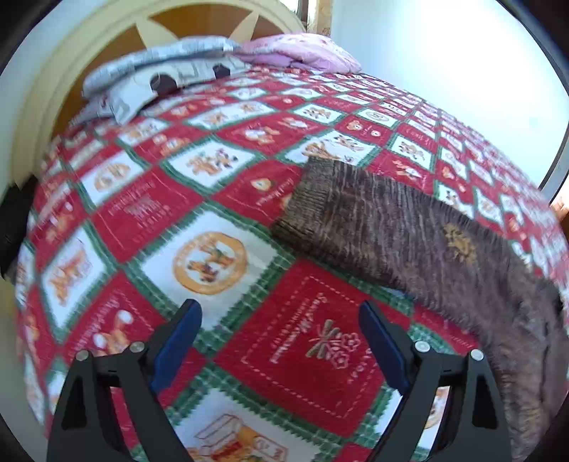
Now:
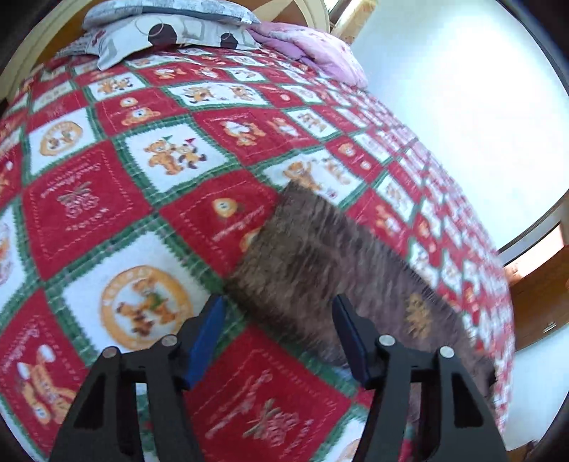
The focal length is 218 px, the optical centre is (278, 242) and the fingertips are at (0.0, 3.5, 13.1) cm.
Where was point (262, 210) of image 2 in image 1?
[291, 181]
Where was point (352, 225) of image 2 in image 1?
[371, 176]
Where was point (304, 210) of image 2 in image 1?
[325, 172]
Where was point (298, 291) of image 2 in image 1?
[335, 228]
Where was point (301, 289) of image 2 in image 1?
[337, 226]
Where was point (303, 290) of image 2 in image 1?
[338, 227]
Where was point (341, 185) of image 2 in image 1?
[356, 152]
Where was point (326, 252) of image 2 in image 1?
[351, 197]
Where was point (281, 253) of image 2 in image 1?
[312, 203]
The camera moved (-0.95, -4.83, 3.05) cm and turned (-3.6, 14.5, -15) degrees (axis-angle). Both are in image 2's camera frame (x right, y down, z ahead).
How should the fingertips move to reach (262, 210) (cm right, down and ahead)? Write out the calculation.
In image 1: (291, 181)
Lens distortion: small
With the camera's turn undone = (291, 181) rotated by (3.6, -14.5, 15) degrees = (253, 164)
Disparity in y = 164 - 210 = -46 px
Pixels from centre = 164 - 242 = -78 px
Depth = (focal length * move down - pixels from centre * move ahead) / disparity = (218 * (-4.83) - (-78) * 3.05) / (-46) = (-1052.94 - (-237.9)) / (-46) = -815.04 / (-46) = 17.7 cm
Right of the camera = (x - centre x) * depth / focal length = (262 - 278) * 17.7 / 218 = -1.3 cm
Down from the camera = (y - centre y) * depth / focal length = (210 - 242) * 17.7 / 218 = -2.6 cm
Offset = (right, down, depth) - fingertips = (-1.3, -2.6, 17.7) - (0.0, 3.5, 13.1) = (-1.3, -6.1, 4.6) cm
Between the fingers? no
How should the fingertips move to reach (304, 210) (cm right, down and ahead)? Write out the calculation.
In image 1: (325, 172)
Lens distortion: too large to triangulate
Estimated depth: about 18.0 cm
Right of the camera = (x - centre x) * depth / focal length = (304 - 278) * 18.0 / 218 = 2.1 cm
Down from the camera = (y - centre y) * depth / focal length = (210 - 242) * 18.0 / 218 = -2.6 cm
Offset = (right, down, depth) - fingertips = (2.1, -2.6, 18.0) - (0.0, 3.5, 13.1) = (2.1, -6.1, 4.9) cm
Between the fingers? no
